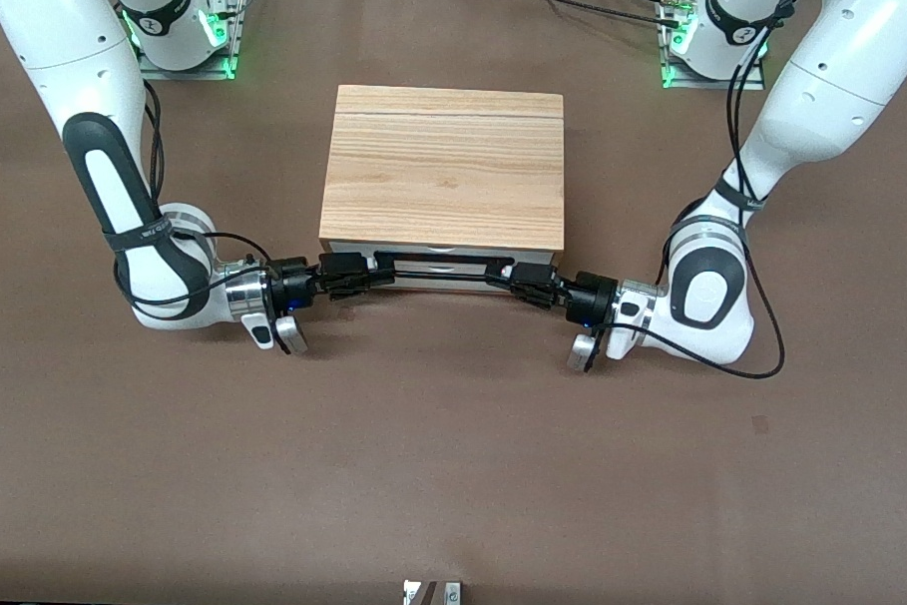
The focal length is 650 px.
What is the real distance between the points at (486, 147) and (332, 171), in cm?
23.0
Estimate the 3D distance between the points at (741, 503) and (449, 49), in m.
0.962
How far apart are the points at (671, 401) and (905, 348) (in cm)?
41.2
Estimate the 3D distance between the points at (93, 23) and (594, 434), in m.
0.868
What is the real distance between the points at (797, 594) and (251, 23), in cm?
139.3
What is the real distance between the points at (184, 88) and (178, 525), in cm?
80.7
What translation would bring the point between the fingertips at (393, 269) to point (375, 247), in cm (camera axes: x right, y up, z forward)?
-2.4, 3.1, -2.1
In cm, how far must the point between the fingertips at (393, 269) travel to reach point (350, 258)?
7.7
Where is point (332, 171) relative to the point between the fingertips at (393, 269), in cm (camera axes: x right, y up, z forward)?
-8.9, 14.3, -0.6
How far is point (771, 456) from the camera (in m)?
1.030
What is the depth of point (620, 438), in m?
1.042
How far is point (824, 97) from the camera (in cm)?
66.8
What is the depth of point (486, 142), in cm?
97.2
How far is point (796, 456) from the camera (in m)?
1.033
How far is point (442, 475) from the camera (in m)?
1.023
